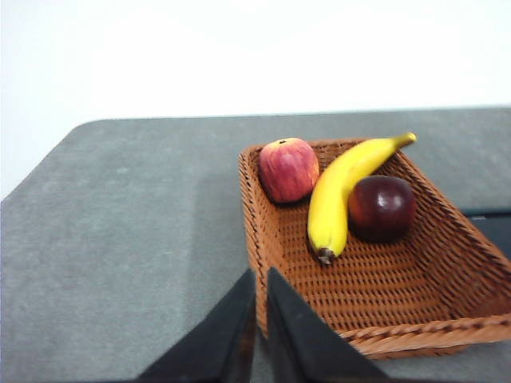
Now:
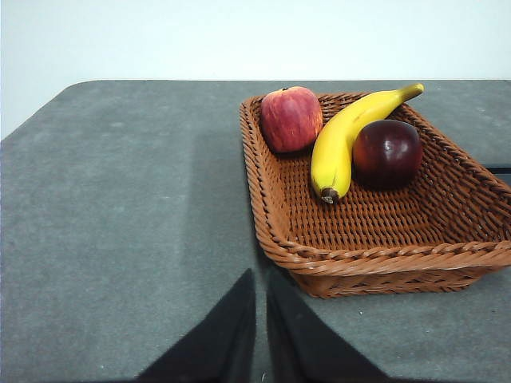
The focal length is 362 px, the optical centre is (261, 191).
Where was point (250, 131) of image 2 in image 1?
[248, 187]
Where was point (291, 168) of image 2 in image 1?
[289, 218]
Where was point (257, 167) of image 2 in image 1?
[255, 230]
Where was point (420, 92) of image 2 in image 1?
[411, 141]
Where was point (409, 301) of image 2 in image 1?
[404, 366]
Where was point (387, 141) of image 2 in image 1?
[380, 198]
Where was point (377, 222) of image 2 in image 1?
[373, 279]
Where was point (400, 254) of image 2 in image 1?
[393, 333]
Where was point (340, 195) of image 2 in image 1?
[336, 254]
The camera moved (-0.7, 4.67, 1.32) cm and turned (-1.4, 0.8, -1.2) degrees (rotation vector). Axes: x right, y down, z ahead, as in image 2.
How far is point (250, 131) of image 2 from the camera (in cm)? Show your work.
Match in image 1: (248, 187)
Lens distortion: small
Without the rotation = (248, 187) rotated by (1.4, -0.8, 1.2) degrees = (243, 178)
Parallax in y = 178 - 131 = 47 px
Pixels from centre = 178 - 191 = -13 px
Depth = (focal length * move down - pixels from centre * move ahead) / parallax = (362 * 4.67 - (-13) * 1.32) / 47 = (1690.54 - (-17.16)) / 47 = 1707.7 / 47 = 36.3 cm
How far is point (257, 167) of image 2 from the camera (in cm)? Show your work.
Match in image 1: (255, 230)
Lens distortion: small
Without the rotation = (255, 230) rotated by (1.4, -0.8, 1.2) degrees = (249, 221)
Parallax in y = 221 - 167 = 54 px
Pixels from centre = 221 - 191 = 30 px
Depth = (focal length * move down - pixels from centre * move ahead) / parallax = (362 * 4.67 - 30 * 1.32) / 54 = (1690.54 - 39.6) / 54 = 1650.94 / 54 = 30.6 cm
